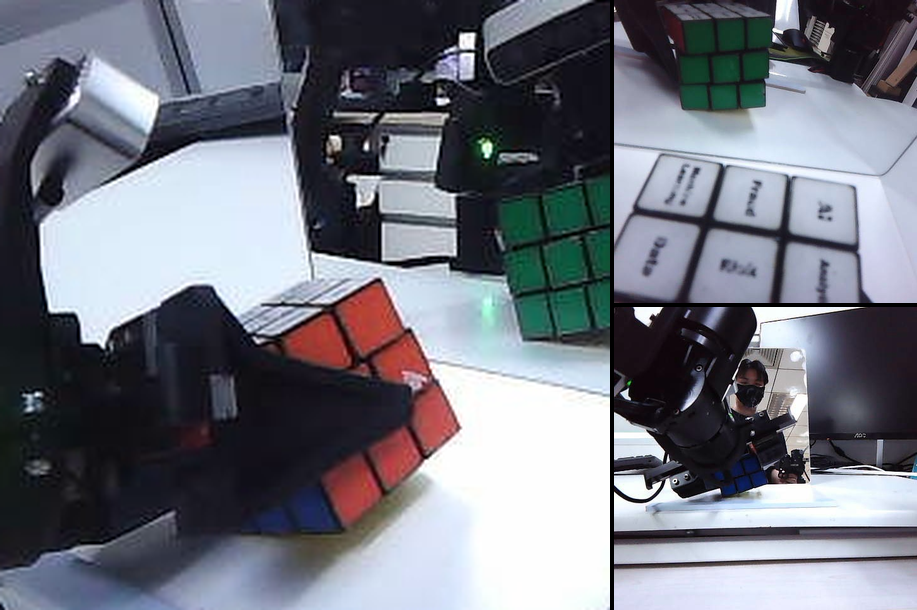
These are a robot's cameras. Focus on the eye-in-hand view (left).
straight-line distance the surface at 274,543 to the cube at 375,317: 74 mm
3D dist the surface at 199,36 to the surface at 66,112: 746 mm
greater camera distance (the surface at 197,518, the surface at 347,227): The surface at 347,227
